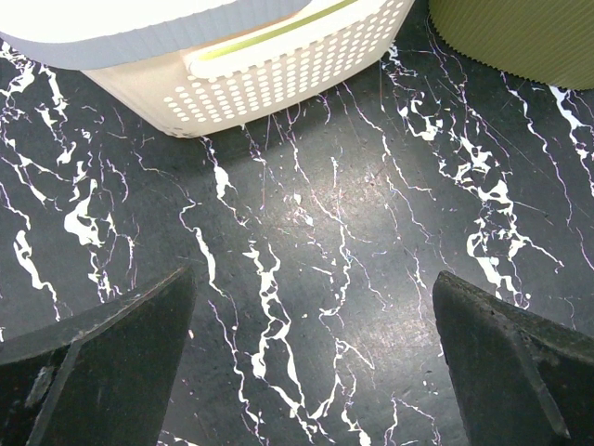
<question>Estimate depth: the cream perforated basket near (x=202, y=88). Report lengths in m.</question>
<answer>~0.254 metres.</answer>
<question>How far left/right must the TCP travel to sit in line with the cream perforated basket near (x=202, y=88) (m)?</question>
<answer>Left 0.072 metres.</answer>
